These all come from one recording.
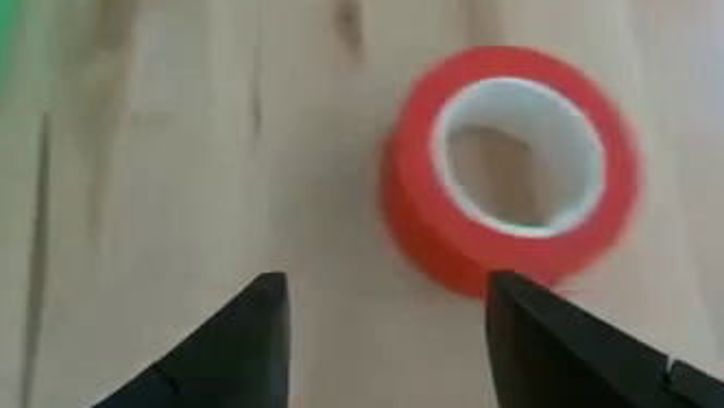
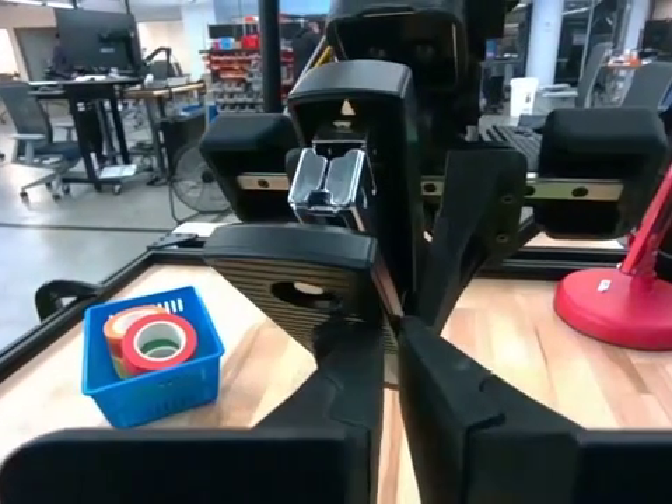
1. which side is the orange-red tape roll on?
left
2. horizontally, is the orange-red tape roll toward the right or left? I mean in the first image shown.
right
